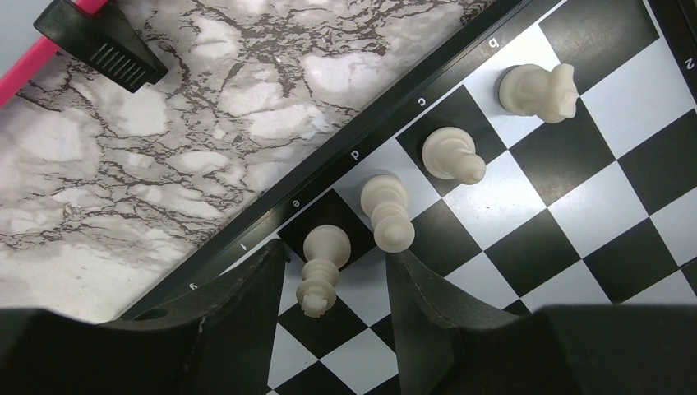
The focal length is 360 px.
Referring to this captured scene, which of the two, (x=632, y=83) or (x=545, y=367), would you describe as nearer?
(x=545, y=367)

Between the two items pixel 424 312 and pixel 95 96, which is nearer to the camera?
pixel 424 312

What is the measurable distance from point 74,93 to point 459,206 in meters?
0.168

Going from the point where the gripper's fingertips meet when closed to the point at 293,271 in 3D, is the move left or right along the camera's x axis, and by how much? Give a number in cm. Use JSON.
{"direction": "left", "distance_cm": 1.9}

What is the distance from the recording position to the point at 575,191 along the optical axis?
0.475 ft

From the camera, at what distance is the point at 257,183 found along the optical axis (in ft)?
0.529

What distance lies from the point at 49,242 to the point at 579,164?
24.3 centimetres

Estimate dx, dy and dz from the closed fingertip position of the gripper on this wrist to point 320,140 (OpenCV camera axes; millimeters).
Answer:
(-6, -45, 5)

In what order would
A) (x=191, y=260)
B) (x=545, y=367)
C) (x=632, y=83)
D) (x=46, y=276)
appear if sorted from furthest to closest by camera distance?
(x=46, y=276)
(x=191, y=260)
(x=632, y=83)
(x=545, y=367)

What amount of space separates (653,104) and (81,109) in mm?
230

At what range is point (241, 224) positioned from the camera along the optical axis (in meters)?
0.151

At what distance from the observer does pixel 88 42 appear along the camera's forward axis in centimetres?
10.9

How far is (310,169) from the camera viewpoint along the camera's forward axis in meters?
0.142

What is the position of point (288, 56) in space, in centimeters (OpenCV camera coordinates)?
(-2.6, -5.9, 14.3)

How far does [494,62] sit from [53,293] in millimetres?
234

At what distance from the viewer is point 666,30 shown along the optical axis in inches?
4.91

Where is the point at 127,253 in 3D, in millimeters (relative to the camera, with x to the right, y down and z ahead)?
(-110, 26, 174)

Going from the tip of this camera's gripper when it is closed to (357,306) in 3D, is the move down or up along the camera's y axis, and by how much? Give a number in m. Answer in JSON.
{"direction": "down", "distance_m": 0.029}

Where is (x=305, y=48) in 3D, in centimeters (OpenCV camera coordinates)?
(-1.9, -6.1, 14.2)

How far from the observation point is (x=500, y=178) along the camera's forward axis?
14.3cm

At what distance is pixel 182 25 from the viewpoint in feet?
0.457

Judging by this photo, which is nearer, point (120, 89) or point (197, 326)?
point (197, 326)

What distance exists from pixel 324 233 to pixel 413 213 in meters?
0.038

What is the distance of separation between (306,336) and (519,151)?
126mm

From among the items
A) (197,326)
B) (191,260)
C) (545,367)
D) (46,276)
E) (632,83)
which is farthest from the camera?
(46,276)

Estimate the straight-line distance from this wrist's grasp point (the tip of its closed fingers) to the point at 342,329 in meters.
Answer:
0.046

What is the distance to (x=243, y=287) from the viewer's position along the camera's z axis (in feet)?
0.302
